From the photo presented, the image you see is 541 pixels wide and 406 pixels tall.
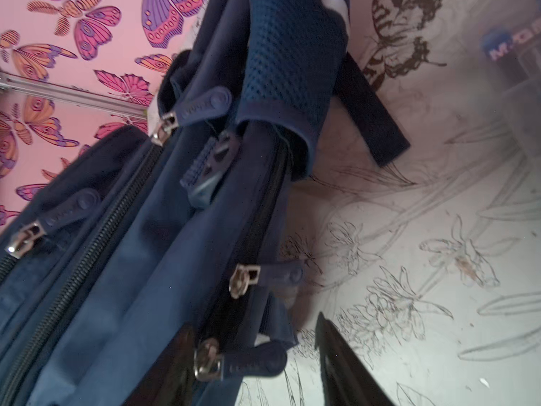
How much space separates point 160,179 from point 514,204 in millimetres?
195

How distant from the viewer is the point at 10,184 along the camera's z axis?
1.940ft

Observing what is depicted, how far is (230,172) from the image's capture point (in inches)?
4.98

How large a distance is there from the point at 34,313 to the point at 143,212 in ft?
0.254

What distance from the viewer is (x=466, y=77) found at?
154mm

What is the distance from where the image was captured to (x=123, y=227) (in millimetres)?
129

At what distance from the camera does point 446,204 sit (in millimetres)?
162

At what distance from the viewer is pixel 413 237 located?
0.578 ft

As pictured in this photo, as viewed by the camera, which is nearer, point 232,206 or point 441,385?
point 232,206

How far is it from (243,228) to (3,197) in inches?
32.22

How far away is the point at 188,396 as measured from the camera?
0.283ft

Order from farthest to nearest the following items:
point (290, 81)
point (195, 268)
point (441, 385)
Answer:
point (441, 385), point (290, 81), point (195, 268)

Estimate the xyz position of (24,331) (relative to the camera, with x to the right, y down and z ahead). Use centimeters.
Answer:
(-13.2, 6.5, 12.2)

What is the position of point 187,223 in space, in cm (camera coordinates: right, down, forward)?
(-4.7, 1.0, 13.1)

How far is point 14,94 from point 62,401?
34.21 inches

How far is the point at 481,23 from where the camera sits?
149mm

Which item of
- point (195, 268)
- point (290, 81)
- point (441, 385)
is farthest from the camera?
point (441, 385)

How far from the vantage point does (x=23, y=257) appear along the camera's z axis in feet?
0.421

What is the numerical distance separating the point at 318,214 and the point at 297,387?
0.558 feet

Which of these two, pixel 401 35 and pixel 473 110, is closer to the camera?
pixel 473 110

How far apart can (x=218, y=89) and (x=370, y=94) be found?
4.95 inches

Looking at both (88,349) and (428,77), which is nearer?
(88,349)

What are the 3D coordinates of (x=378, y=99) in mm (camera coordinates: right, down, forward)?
(83, -75, 192)
